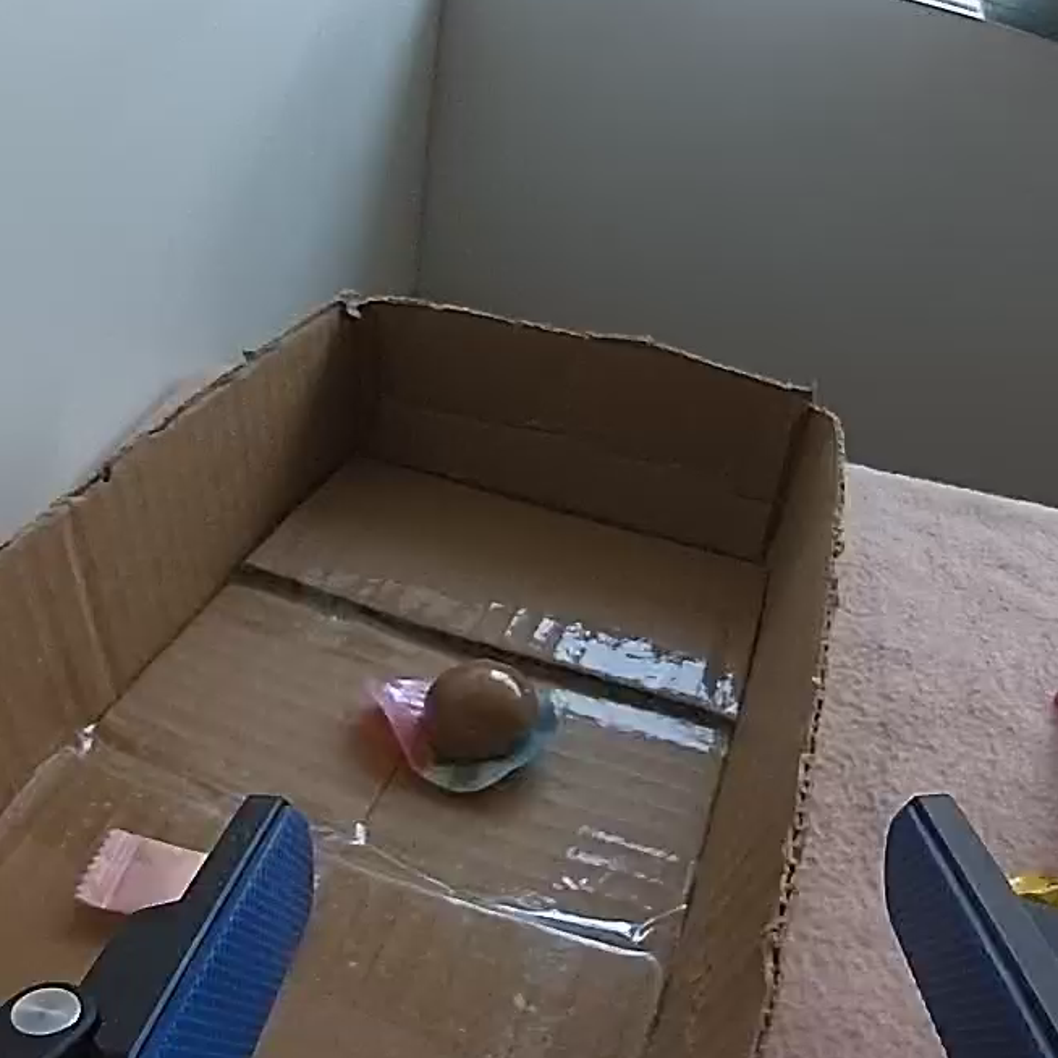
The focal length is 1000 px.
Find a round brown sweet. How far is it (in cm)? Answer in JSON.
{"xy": [478, 710], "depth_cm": 23.4}
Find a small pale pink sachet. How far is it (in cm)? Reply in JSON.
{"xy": [136, 871], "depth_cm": 18.7}
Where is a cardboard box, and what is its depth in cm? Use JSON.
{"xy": [515, 1039], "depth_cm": 17.7}
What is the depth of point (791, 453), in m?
0.306
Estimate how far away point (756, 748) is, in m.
0.221
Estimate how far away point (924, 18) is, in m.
0.658
